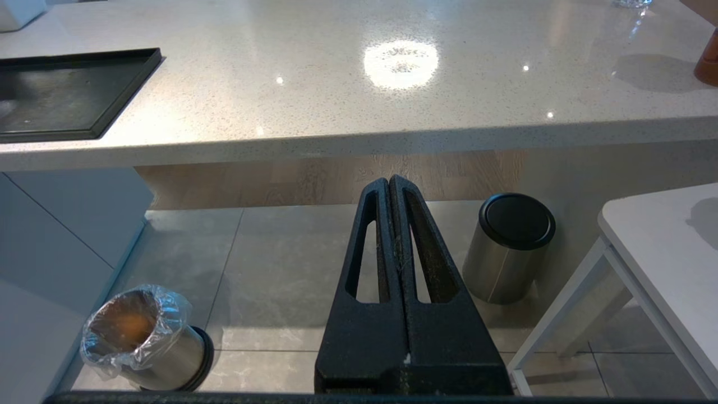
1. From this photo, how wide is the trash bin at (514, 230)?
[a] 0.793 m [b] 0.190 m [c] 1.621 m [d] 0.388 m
b
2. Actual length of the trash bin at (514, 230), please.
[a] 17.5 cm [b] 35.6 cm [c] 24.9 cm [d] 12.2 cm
b
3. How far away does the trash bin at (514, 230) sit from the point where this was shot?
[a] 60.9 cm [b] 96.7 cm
b
